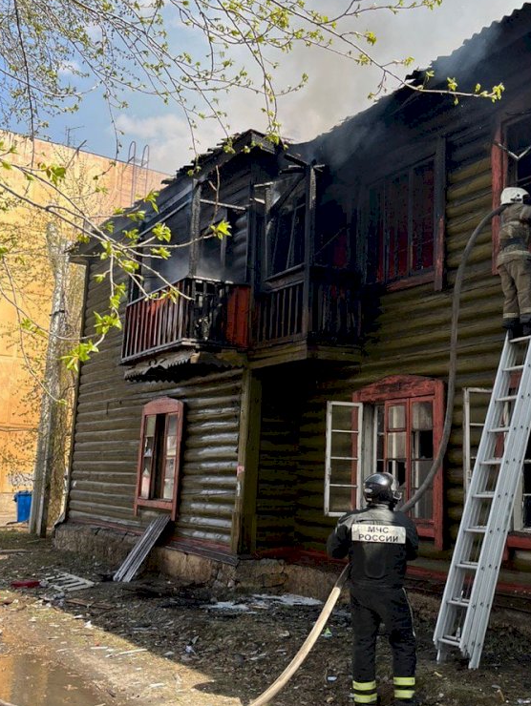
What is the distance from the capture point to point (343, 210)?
10577mm

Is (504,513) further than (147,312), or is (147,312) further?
(147,312)

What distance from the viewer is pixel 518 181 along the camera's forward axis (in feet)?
25.7

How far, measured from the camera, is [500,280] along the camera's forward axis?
7624 millimetres

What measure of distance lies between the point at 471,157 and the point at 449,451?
11.8 feet

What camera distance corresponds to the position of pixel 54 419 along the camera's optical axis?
738 inches

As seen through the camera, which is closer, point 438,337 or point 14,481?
point 438,337

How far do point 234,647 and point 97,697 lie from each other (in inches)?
72.0

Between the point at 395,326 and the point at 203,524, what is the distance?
4996 millimetres

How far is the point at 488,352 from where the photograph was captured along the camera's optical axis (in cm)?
777

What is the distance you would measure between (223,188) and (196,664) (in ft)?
26.1

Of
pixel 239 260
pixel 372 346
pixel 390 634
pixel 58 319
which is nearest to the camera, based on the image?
pixel 390 634

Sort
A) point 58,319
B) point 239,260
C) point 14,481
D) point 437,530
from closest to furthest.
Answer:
point 437,530 → point 239,260 → point 58,319 → point 14,481

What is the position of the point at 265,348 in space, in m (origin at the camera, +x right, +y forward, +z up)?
(0.01, 10.26, 0.06)

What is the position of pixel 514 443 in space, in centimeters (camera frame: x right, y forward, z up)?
(223, 621, -81)

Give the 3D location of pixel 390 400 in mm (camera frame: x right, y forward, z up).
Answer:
(1632, 9139, -617)

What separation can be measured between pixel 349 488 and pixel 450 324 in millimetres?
2818

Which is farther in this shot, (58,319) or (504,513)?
(58,319)

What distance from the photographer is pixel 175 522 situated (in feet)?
42.0

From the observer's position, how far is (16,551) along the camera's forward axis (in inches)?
612

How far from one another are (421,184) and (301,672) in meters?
6.28

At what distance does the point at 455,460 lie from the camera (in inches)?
315

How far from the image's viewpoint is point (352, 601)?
558 centimetres
